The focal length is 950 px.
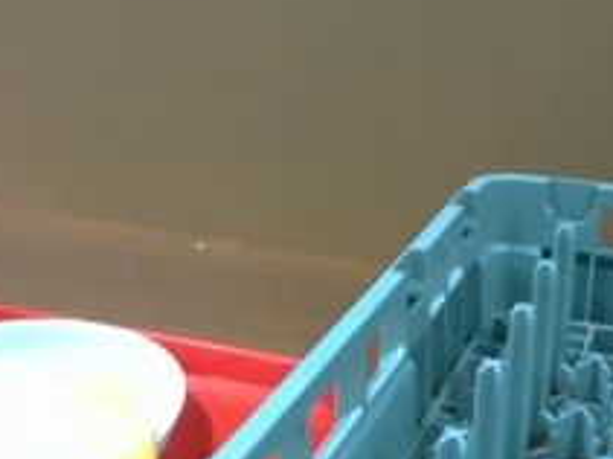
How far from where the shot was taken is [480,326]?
500 mm

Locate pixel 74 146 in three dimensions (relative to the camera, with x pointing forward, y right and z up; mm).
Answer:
(755, -168, 60)

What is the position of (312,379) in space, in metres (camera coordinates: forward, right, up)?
(0.317, 0.003, -0.050)

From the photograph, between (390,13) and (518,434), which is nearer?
(518,434)

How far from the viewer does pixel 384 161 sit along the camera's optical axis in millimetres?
647

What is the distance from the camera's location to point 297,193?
68.4cm

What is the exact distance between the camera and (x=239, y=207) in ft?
2.323

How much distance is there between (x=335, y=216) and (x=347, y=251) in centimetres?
2.6

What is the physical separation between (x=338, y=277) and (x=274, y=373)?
0.520ft

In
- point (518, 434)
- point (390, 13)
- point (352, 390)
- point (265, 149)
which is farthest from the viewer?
point (265, 149)

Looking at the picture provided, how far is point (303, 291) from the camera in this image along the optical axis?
2.062 feet

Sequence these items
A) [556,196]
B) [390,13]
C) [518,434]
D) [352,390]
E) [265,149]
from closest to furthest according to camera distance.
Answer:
[352,390]
[518,434]
[556,196]
[390,13]
[265,149]

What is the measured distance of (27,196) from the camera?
0.790 metres

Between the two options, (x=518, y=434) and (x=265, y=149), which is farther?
(x=265, y=149)

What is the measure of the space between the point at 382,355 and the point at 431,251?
2.49 inches

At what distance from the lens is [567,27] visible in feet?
1.867

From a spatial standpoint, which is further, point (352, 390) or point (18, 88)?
point (18, 88)

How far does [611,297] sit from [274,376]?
190mm

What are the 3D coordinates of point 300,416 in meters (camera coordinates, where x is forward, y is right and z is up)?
(0.311, -0.001, -0.062)

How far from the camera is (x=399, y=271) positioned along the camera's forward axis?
0.403 metres

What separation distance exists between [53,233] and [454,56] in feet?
1.082

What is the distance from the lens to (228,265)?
0.677 metres

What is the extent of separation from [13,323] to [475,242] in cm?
25.0
